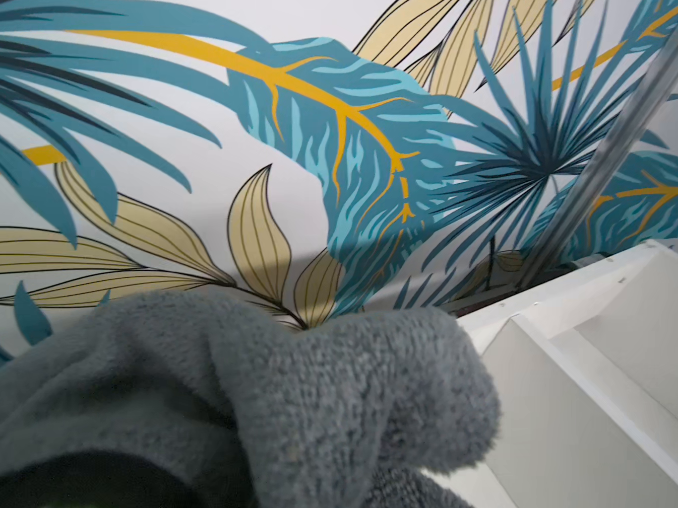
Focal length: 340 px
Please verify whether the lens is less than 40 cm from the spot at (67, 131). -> Yes.
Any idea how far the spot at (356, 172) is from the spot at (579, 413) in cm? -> 31.9 cm.
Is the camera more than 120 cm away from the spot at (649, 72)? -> No.
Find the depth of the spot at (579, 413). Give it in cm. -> 21.6 cm.
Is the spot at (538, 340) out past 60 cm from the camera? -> No.
